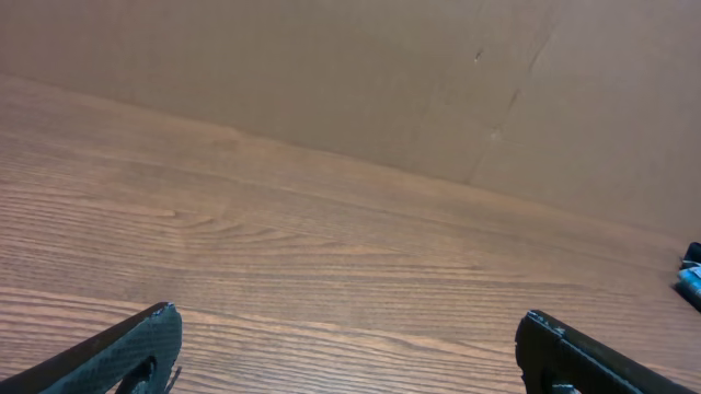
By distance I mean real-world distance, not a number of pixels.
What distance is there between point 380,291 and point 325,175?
0.227 m

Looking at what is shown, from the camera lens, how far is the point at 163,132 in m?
0.495

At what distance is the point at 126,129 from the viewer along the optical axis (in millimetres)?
473

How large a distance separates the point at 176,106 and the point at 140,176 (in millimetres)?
193

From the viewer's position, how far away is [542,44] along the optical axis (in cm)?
55.6

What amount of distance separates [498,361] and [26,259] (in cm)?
40.3

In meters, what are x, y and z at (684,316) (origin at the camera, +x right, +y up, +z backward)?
(0.476, -0.169, -0.504)

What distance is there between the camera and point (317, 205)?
45.9 cm

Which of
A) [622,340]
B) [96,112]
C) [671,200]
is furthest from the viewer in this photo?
[671,200]

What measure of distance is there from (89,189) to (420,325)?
1.158 ft

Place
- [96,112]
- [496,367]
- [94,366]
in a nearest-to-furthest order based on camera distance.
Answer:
1. [94,366]
2. [496,367]
3. [96,112]

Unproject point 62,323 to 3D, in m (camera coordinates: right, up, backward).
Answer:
(-0.195, -0.085, -0.238)

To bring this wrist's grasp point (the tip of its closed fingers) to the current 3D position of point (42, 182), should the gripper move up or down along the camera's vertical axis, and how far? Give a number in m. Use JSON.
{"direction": "up", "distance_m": 0.049}

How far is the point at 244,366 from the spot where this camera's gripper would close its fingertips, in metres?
0.194

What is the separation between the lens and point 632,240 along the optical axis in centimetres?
70.2

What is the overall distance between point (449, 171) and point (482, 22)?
0.254m

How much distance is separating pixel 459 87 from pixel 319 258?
38.3 centimetres

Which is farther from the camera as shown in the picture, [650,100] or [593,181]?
[593,181]

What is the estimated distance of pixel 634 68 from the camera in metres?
0.594

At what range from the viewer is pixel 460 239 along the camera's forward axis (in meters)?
0.498

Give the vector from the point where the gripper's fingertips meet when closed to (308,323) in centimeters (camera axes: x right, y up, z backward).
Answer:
(-3.5, -7.2, -20.5)

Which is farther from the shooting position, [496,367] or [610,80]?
[610,80]

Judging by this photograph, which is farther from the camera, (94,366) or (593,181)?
(593,181)

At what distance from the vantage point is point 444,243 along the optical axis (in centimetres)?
47.6

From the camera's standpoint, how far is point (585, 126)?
0.645 metres

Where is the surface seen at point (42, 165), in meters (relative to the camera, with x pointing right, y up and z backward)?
(-0.318, 0.034, -0.362)

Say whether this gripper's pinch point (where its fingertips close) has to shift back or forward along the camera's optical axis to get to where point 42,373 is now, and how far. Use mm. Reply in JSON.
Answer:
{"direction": "back", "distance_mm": 37}
